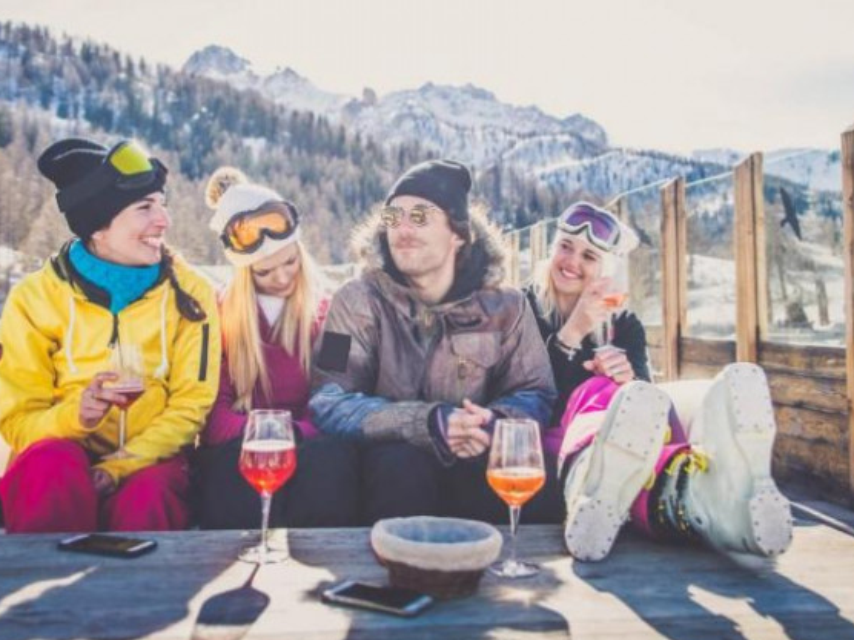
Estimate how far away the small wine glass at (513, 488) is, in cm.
157.1
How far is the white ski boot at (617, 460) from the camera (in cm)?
166.2
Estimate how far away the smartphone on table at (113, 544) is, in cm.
157.6
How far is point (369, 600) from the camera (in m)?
1.293
